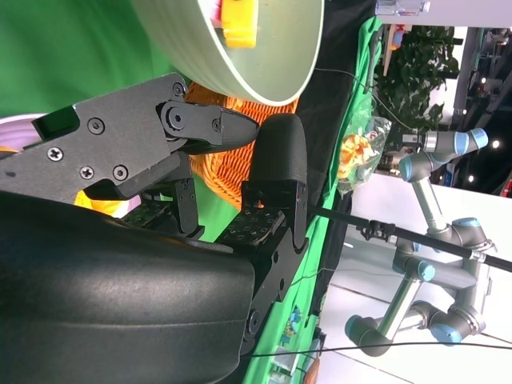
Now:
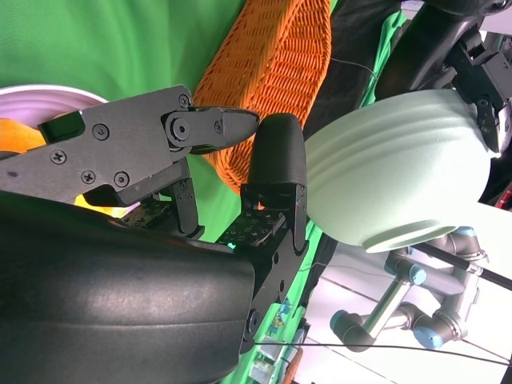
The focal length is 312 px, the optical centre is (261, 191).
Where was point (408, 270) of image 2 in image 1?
[416, 267]
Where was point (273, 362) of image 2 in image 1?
[288, 372]
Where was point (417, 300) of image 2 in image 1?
[430, 297]
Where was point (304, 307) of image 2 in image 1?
[316, 316]
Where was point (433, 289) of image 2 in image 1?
[444, 284]
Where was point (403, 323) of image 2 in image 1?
[419, 322]
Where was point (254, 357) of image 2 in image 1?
[268, 369]
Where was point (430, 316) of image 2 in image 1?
[446, 312]
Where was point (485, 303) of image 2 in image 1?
[499, 293]
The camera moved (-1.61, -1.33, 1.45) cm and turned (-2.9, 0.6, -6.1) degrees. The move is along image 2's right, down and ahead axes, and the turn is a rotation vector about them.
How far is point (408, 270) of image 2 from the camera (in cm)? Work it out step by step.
Match in image 1: (416, 267)
Lens distortion: small
With the camera's turn undone = (416, 267) rotated by (2.9, -0.6, 6.1) degrees = (402, 266)
Disparity in x = 402 − 408 = -6 px, too small to triangulate
Estimated depth ≈ 124.7 cm
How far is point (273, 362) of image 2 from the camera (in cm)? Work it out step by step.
Match in image 1: (288, 372)
Lens distortion: small
With the camera's turn undone = (288, 372) rotated by (2.9, -0.6, 6.1) degrees = (266, 353)
Disparity in y = 353 − 362 = -9 px, too small to triangulate
Estimated depth ≈ 79.4 cm
